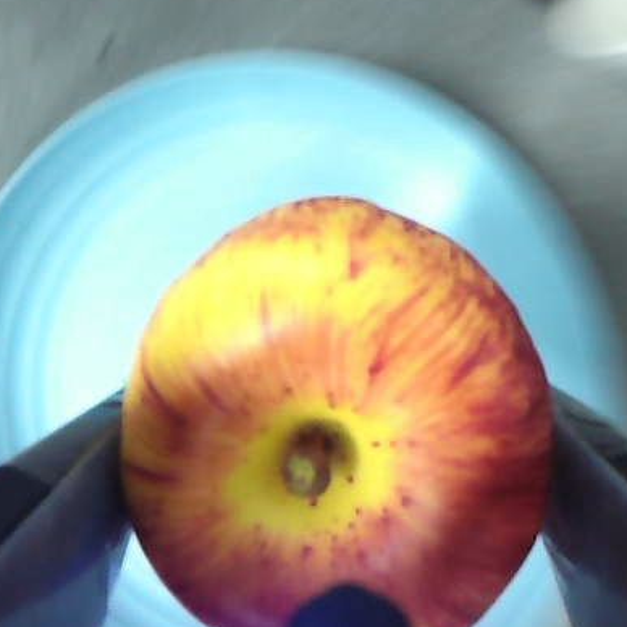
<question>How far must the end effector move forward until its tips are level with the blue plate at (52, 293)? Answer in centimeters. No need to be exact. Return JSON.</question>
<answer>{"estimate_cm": 11}</answer>
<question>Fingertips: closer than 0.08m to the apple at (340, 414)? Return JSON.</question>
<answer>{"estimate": true}</answer>
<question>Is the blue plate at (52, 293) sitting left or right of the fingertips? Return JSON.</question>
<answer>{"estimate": "left"}</answer>
